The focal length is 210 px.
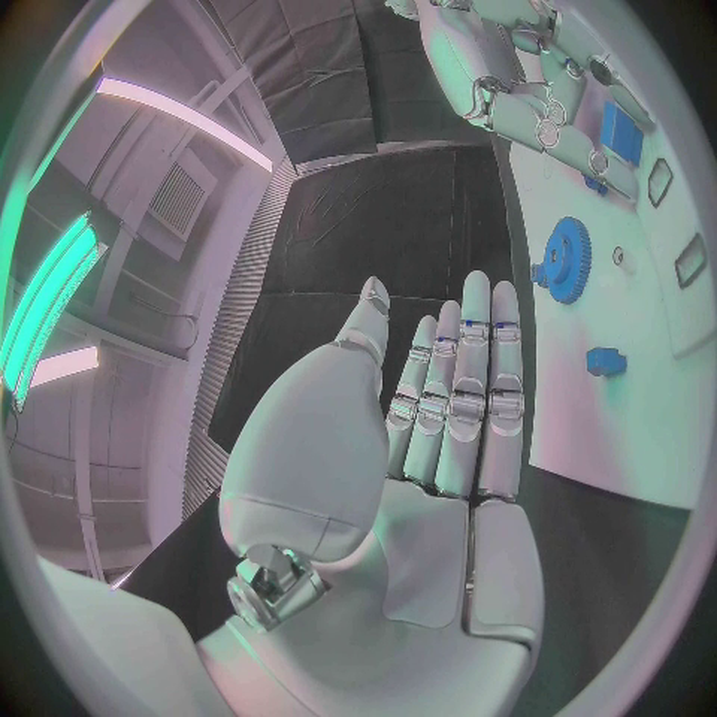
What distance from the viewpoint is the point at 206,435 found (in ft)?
3.87

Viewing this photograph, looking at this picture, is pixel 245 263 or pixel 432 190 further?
pixel 245 263

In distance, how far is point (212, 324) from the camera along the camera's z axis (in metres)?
1.38

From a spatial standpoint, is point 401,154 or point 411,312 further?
point 401,154

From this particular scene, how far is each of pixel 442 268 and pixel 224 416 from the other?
1303 millimetres

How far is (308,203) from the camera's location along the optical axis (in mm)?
1092

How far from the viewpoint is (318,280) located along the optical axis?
3.072ft

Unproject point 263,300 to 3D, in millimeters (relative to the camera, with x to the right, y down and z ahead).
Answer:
(-577, -288, 1085)

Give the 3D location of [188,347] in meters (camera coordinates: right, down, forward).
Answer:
(-1.559, -0.106, 1.426)

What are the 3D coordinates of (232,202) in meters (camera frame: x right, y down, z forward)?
(-1.312, -1.299, 1.555)

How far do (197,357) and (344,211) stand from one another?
148.7 cm

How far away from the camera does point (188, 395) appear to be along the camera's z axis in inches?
52.74

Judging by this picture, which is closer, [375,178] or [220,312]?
[375,178]

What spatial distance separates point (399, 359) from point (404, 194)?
2.155 feet

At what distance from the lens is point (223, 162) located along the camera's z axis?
1486 millimetres

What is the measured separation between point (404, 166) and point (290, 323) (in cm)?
90.8

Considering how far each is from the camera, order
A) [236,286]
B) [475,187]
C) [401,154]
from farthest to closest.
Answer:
[236,286] > [401,154] > [475,187]

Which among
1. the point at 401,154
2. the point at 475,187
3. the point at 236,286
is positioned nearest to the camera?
the point at 475,187

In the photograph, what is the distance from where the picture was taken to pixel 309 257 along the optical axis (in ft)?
3.25

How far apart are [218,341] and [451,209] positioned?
163.9cm

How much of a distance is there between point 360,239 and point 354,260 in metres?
0.10

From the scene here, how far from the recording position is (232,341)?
122.7 centimetres

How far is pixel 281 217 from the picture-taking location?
3.882 ft
